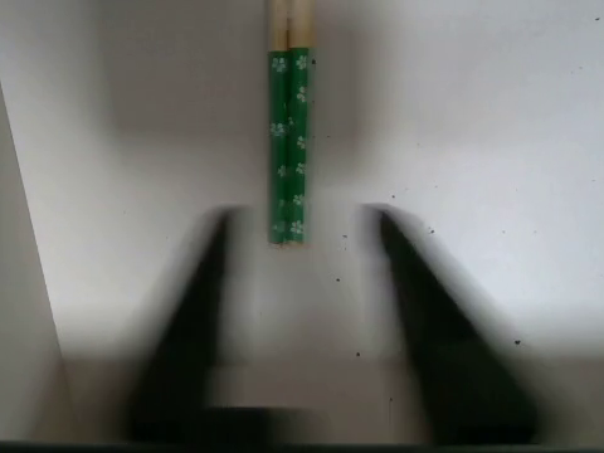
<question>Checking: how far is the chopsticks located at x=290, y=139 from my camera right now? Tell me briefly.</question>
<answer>Around 16.2 cm.</answer>
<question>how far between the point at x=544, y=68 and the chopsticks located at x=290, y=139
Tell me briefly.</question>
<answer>Somewhere around 9.9 cm.</answer>
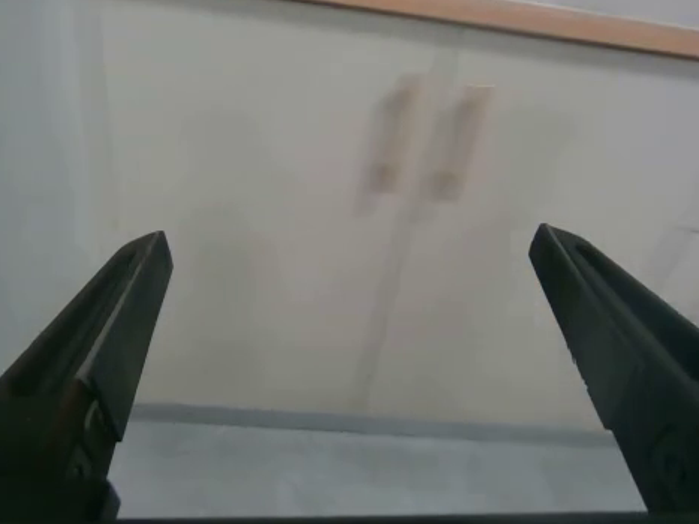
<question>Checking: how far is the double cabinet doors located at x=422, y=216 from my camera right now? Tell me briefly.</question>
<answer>Around 64.4 cm.</answer>
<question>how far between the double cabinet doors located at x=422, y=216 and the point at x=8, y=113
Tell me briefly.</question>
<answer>Somewhere around 46.6 cm.</answer>
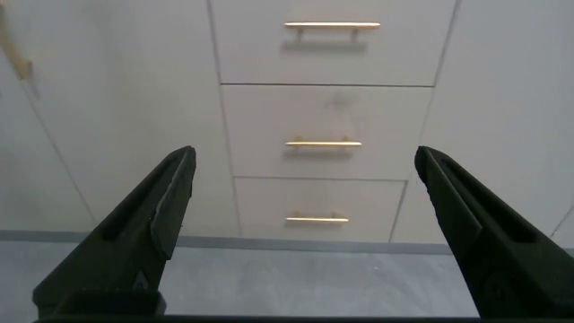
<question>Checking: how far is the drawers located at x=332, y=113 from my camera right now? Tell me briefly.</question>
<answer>Around 56.2 cm.</answer>
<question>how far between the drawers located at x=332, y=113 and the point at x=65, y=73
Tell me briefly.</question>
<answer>Somewhere around 51.0 cm.</answer>
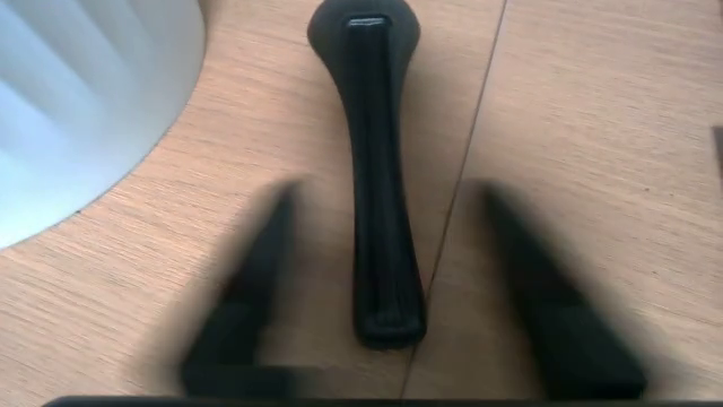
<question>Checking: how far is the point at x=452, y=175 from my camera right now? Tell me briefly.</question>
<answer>Around 13.6 cm.</answer>
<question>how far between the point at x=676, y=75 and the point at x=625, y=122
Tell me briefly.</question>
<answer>Somewhere around 3.2 cm.</answer>
